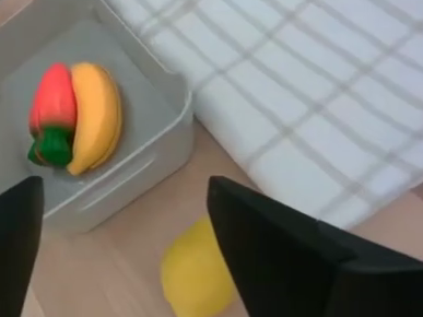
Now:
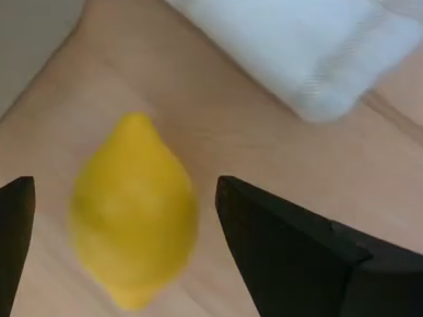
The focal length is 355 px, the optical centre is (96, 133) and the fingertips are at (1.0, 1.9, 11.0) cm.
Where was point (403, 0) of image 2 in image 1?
[360, 189]
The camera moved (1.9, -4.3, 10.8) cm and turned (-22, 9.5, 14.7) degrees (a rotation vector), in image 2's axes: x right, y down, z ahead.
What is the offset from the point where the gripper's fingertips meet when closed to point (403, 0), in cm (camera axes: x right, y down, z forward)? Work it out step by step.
Match in image 1: (360, 189)
Lens distortion: small
Corrected for the turn = (360, 189) rotated by (22, -9.5, -14.7) degrees = (276, -6)
Disparity in x = 276 - 403 = -127 px
Pixels from centre = 276 - 96 = 180 px
Depth = (focal length * move right - pixels from centre * move ahead) / disparity = (355 * 1.9 - 180 * 10.8) / (-127) = (674.5 - 1944) / (-127) = -1269.5 / (-127) = 10.0 cm
Right of the camera: about 8.8 cm
Down from the camera: about -3.8 cm
From the fingertips = (right, down, depth) - fingertips = (8.8, -3.8, 10.0) - (1.0, 1.9, 11.0) = (7.8, -5.7, -1.0) cm
Between the fingers? no
